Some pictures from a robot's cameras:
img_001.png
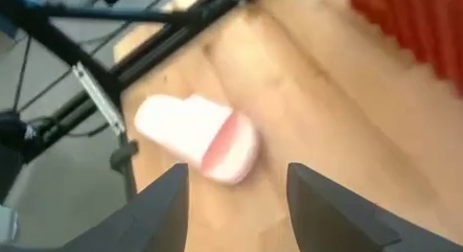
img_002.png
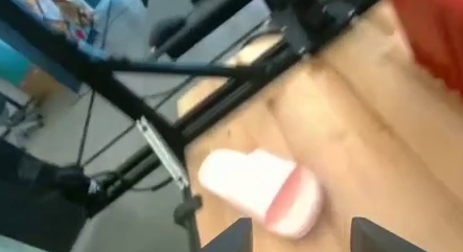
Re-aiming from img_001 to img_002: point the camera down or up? up
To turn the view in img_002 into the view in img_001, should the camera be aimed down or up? down
